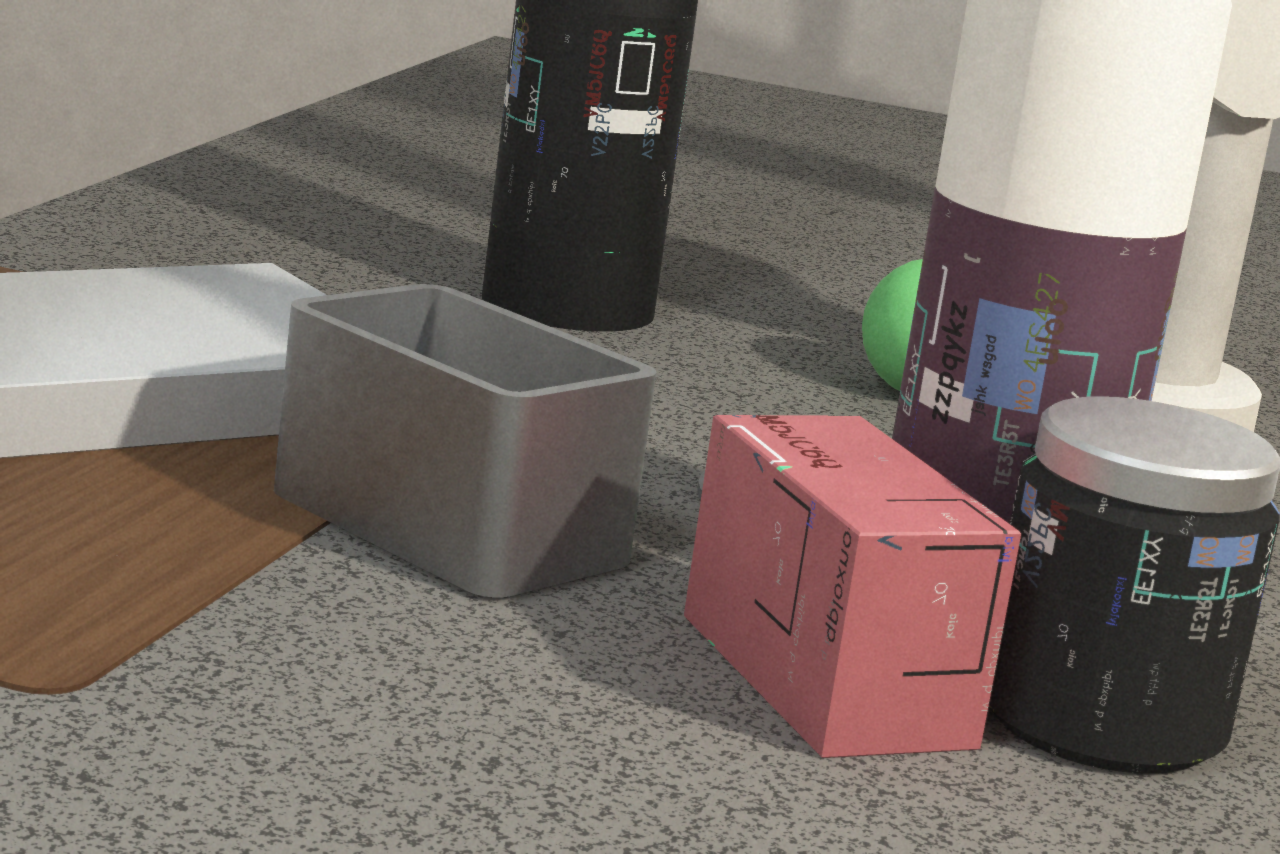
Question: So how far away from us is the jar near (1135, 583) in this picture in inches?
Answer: About 30.1 inches.

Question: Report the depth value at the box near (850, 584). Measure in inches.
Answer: It's roughly 29.6 inches from the lens.

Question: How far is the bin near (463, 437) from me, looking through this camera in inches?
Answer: 33.4 inches or so.

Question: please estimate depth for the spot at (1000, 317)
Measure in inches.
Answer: Approximately 32.9 inches.

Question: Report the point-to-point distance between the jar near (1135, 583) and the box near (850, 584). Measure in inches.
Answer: Roughly 3.6 inches in a straight line.

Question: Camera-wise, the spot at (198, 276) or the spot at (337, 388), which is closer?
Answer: The spot at (337, 388), I think.

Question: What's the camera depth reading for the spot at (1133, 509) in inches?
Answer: Depth: 30.1 inches.

